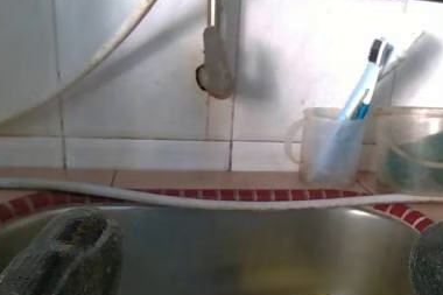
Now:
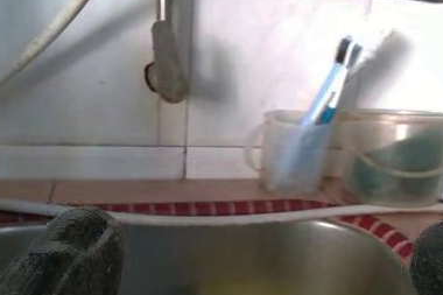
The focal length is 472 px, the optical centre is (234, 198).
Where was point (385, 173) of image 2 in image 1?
[416, 164]
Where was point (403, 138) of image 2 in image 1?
[435, 132]
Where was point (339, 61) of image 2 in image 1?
[372, 60]
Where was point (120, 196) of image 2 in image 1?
[172, 183]
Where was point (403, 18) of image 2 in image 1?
[437, 20]
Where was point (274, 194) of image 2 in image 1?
[312, 184]
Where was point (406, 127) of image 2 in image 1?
[437, 121]
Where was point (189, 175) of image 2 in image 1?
[234, 167]
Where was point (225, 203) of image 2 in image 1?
[266, 191]
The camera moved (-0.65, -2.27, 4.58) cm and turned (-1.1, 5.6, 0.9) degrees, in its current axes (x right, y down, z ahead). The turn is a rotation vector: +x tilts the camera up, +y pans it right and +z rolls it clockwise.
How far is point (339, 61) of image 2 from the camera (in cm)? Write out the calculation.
Match in image 1: (372, 60)
Lens distortion: small
Corrected for the turn = (372, 60) rotated by (1.1, -5.6, -0.9) degrees = (322, 52)
Shift in x = 322 - 339 = -17 px
Pixels from centre = 322 - 234 = 88 px
Depth = (focal length * move right - pixels from centre * move ahead) / shift = (472 * (-0.65) - 88 * 4.58) / (-17) = (-306.8 - 403.04) / (-17) = -709.84 / (-17) = 41.8 cm
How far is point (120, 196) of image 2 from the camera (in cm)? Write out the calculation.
Match in image 1: (172, 183)
Lens distortion: small
Corrected for the turn = (172, 183) rotated by (1.1, -5.6, -0.9) degrees = (124, 175)
Shift in y = 175 - 196 = -21 px
Pixels from centre = 175 - 198 = -23 px
Depth = (focal length * move down - pixels from centre * move ahead) / shift = (472 * (-2.27) - (-23) * 4.58) / (-21) = (-1071.44 - (-105.34)) / (-21) = -966.1 / (-21) = 46.0 cm
